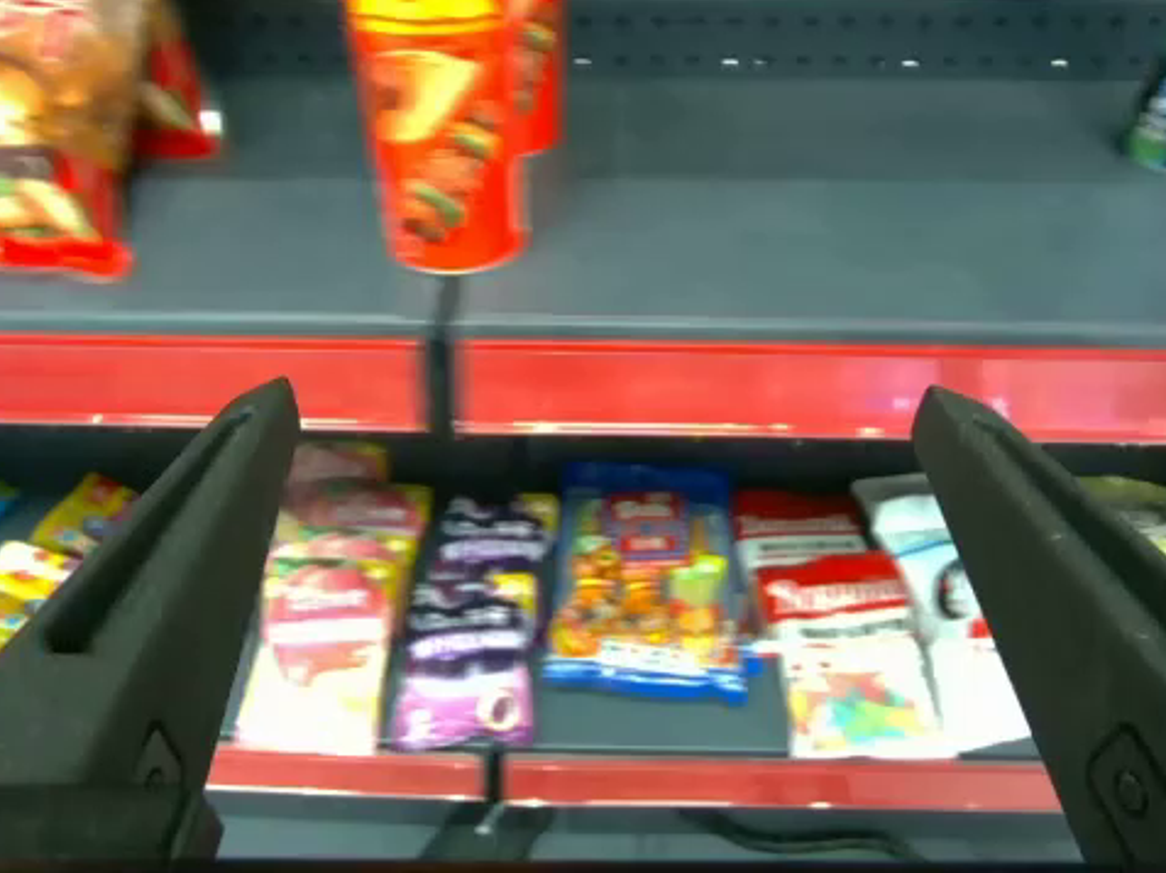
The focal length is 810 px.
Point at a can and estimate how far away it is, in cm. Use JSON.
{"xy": [424, 37], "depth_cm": 30.7}
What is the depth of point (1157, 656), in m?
0.079
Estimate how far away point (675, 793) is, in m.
0.653
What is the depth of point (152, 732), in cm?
8.2
